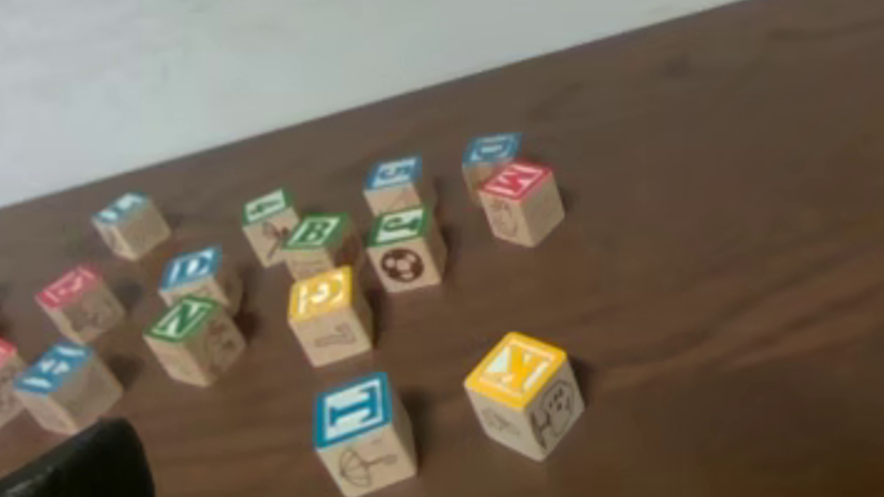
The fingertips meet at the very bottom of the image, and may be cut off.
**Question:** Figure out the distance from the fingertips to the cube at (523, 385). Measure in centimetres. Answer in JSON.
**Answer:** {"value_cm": 20.4}

